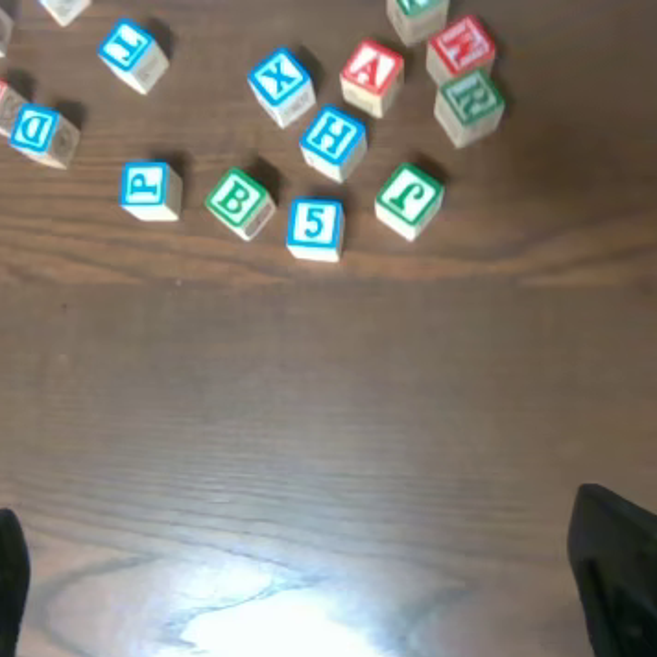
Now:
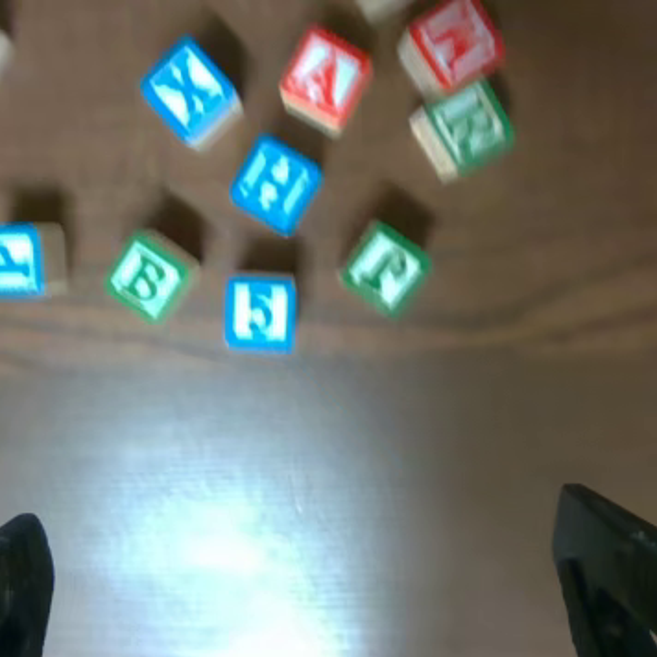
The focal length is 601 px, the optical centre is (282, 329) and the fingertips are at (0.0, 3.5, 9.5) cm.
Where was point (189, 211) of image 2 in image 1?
[271, 168]
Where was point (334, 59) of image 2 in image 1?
[377, 55]
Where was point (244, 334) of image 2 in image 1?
[301, 239]
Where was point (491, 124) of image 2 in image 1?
[487, 97]
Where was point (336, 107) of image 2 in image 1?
[376, 87]
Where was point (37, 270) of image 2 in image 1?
[162, 191]
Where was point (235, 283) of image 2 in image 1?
[298, 203]
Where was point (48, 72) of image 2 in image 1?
[190, 82]
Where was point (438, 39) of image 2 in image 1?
[449, 44]
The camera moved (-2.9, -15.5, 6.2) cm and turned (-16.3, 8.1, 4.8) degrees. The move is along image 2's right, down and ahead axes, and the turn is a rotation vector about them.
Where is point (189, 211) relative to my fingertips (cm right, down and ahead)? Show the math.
Same point in image 1: (271, 168)
Lens distortion: small
Without the rotation = (271, 168) rotated by (16.3, -8.1, -4.8) degrees = (154, -35)
Disparity in y = -35 − 211 = -246 px
Pixels from centre = -35 − 329 = -364 px
Depth = (focal length × move down − pixels from centre × move ahead) / disparity = (601 × (-15.5) − (-364) × 6.2) / (-246) = (-9315.5 − (-2256.8)) / (-246) = -7058.7 / (-246) = 28.7 cm
Right of the camera = (x − centre x) × depth / focal length = (189 − 282) × 28.7 / 601 = -4.4 cm
Down from the camera = (y − centre y) × depth / focal length = (211 − 329) × 28.7 / 601 = -5.6 cm
Offset = (right, down, depth) − fingertips = (-4.4, -5.6, 28.7) − (0.0, 3.5, 9.5) = (-4.4, -9.1, 19.2) cm
Would closing now pinch that exact spot? no
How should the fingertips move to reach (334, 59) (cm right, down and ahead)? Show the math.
Same point in image 1: (377, 55)
Lens distortion: small
Without the rotation = (377, 55) rotated by (16.3, -8.1, -4.8) degrees = (265, -190)
Disparity in y = -190 − 59 = -249 px
Pixels from centre = -190 − 329 = -519 px
Depth = (focal length × move down − pixels from centre × move ahead) / disparity = (601 × (-15.5) − (-519) × 6.2) / (-249) = (-9315.5 − (-3217.8)) / (-249) = -6097.7 / (-249) = 24.5 cm
Right of the camera = (x − centre x) × depth / focal length = (334 − 282) × 24.5 / 601 = 2.1 cm
Down from the camera = (y − centre y) × depth / focal length = (59 − 329) × 24.5 / 601 = -11.0 cm
Offset = (right, down, depth) − fingertips = (2.1, -11.0, 24.5) − (0.0, 3.5, 9.5) = (2.1, -14.5, 15.0) cm
Would closing now pinch that exact spot? no
